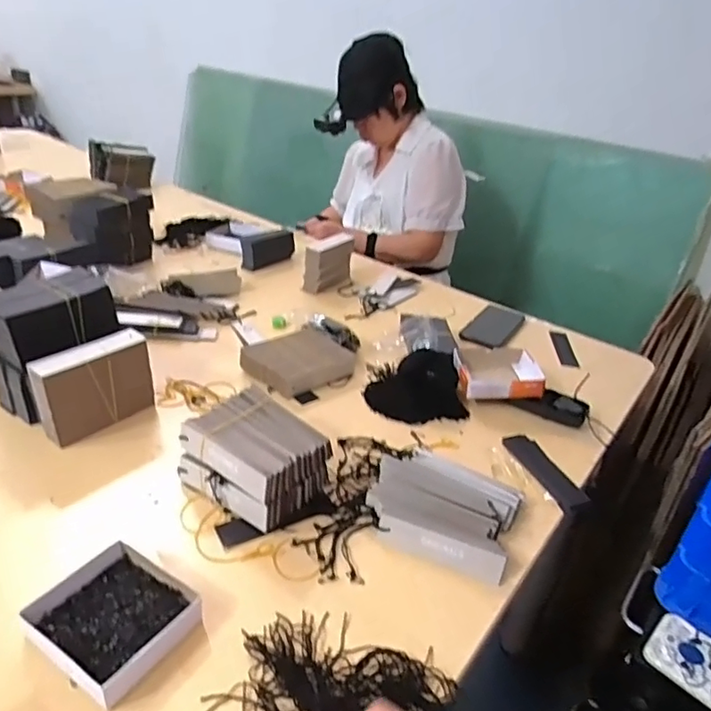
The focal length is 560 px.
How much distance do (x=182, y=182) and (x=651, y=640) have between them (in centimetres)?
243.2

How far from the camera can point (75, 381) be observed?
62.5 cm

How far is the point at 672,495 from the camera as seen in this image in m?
0.813

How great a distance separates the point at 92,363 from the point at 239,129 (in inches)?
84.29

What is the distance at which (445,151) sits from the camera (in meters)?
1.343

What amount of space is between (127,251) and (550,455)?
834 mm

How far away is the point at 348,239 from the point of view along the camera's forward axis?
3.768ft

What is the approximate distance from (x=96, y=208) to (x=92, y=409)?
1.616ft

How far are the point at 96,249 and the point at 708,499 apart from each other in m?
0.988

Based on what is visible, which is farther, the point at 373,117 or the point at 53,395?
the point at 373,117

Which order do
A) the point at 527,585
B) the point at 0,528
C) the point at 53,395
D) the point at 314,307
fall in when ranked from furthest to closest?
the point at 527,585 → the point at 314,307 → the point at 53,395 → the point at 0,528

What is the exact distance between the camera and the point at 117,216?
3.381ft

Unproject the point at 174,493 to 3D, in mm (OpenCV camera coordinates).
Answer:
(-192, 146, 598)

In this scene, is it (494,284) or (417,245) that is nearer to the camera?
(417,245)

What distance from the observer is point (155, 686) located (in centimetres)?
42.7

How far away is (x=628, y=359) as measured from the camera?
37.35 inches

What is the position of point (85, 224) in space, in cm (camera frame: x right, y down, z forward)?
(-48.4, -23.4, 100.9)

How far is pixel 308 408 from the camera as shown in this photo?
767 mm

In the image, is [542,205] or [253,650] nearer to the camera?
[253,650]

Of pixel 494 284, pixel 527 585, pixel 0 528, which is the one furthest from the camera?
pixel 494 284

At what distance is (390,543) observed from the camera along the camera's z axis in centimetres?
56.1

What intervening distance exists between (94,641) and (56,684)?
36 mm

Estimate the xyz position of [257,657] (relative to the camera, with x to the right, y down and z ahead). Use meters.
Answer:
(-0.079, 0.242, 0.452)
